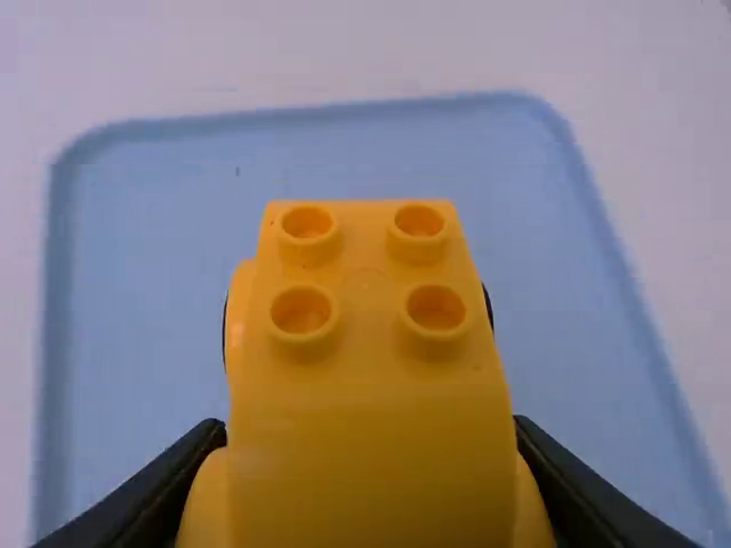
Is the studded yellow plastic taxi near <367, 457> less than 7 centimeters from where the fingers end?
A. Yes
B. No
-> A. Yes
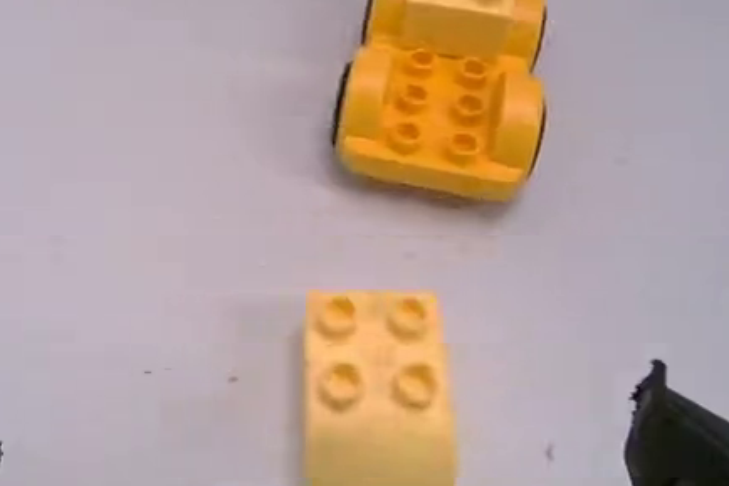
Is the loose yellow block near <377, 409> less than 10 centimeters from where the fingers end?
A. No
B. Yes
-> B. Yes
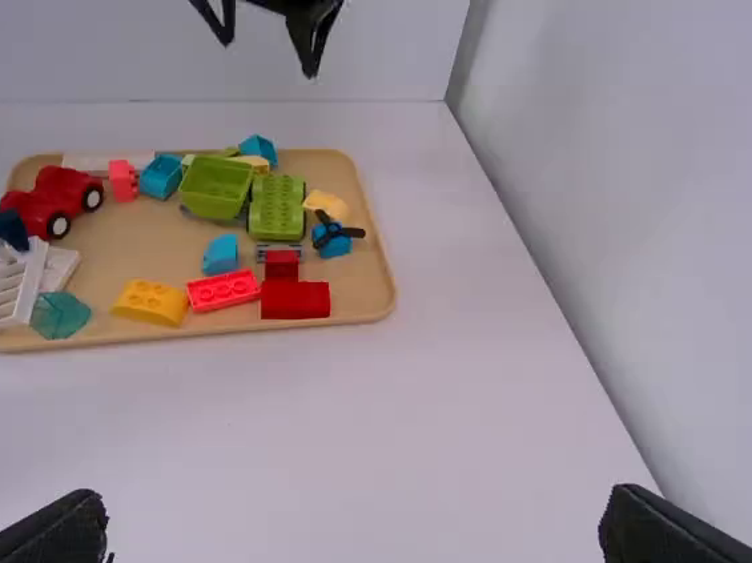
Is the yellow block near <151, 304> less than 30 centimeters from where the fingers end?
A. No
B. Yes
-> A. No
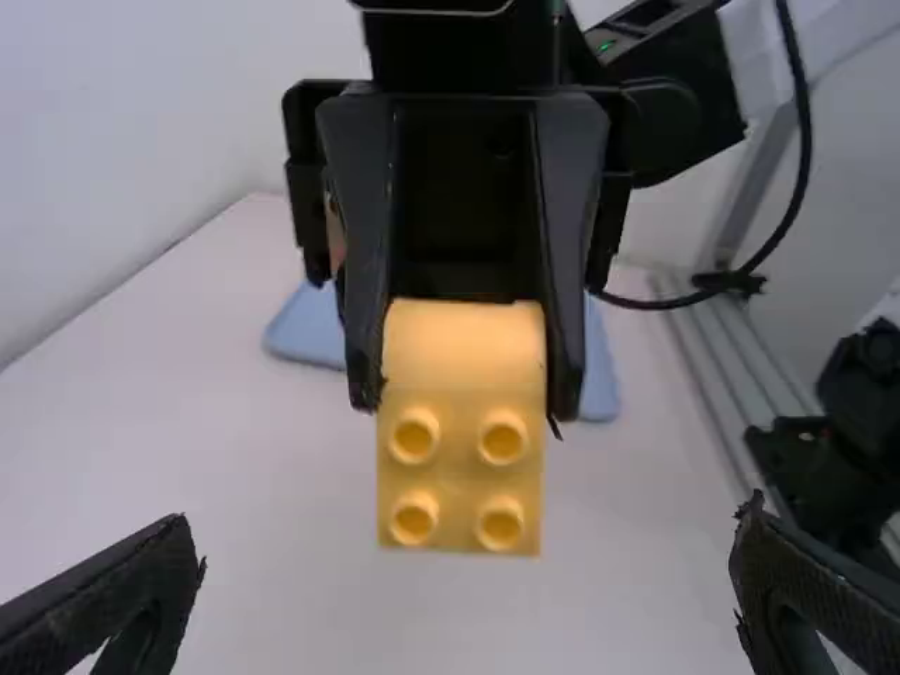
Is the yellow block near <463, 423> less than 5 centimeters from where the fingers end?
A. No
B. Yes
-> B. Yes
